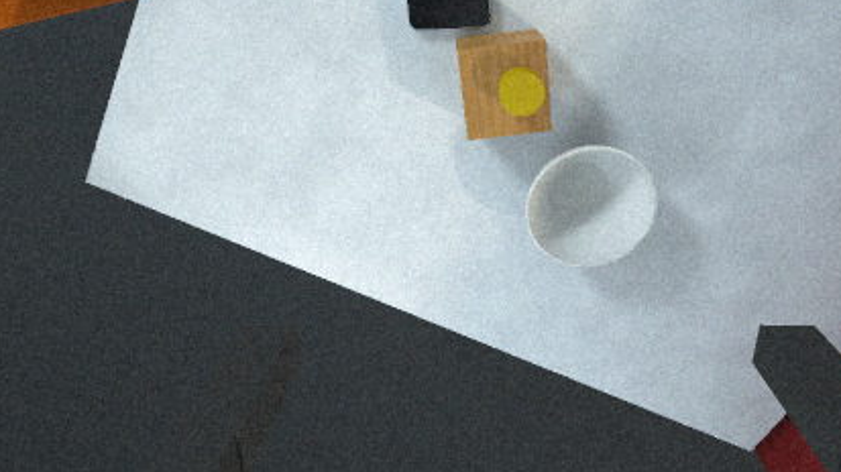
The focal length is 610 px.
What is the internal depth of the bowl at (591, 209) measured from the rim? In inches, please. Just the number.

1.9

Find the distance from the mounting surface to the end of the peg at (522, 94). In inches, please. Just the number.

0.7

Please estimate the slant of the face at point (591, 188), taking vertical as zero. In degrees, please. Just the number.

90

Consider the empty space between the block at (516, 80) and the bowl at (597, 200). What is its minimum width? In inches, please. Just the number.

1.0

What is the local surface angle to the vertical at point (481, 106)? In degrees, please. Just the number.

90

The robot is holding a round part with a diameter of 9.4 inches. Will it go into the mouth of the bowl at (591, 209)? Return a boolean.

False

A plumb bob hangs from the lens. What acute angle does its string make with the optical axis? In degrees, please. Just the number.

28

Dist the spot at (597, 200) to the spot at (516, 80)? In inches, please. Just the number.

6.7

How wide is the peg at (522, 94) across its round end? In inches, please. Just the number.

1.3

